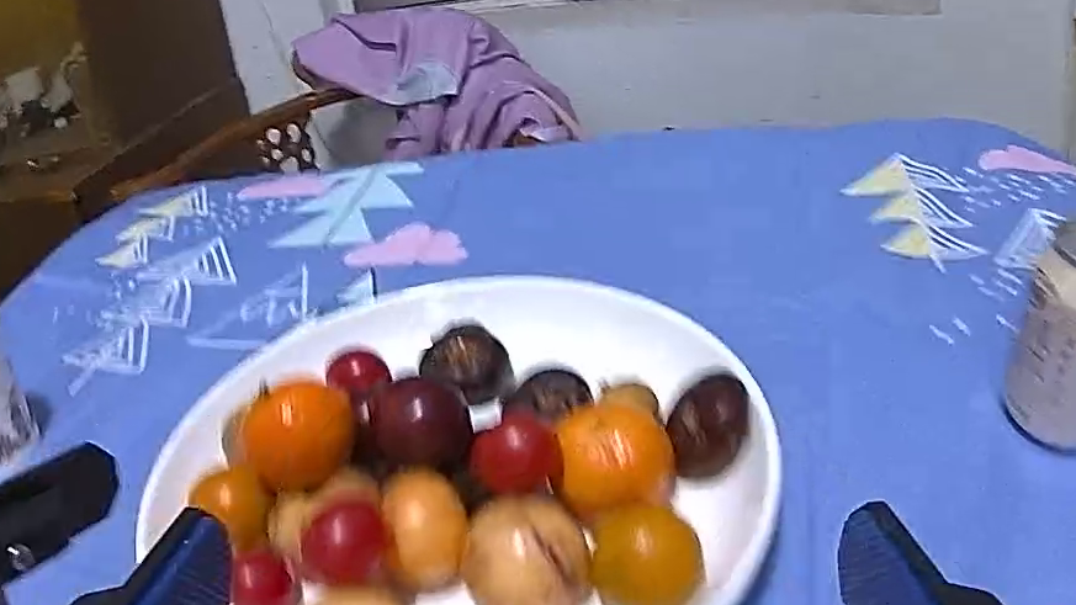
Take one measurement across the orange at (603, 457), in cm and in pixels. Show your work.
Physical size ≈ 4.0 cm
Opposite edges: (562, 467), (670, 442)
Apparent size = √((670 - 562)² + (467 - 442)²) = 111 px
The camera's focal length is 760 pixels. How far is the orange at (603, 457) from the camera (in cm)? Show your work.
Depth = focal length · physical size / apparent size = 760 · 4.0 / 111 = 27.4 cm
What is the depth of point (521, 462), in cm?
25.6
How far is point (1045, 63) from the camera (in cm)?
116.7
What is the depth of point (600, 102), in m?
1.420
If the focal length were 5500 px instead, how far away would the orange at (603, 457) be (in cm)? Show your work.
Depth = focal length · physical size / apparent size = 5500 · 4.0 / 111 = 198.2 cm
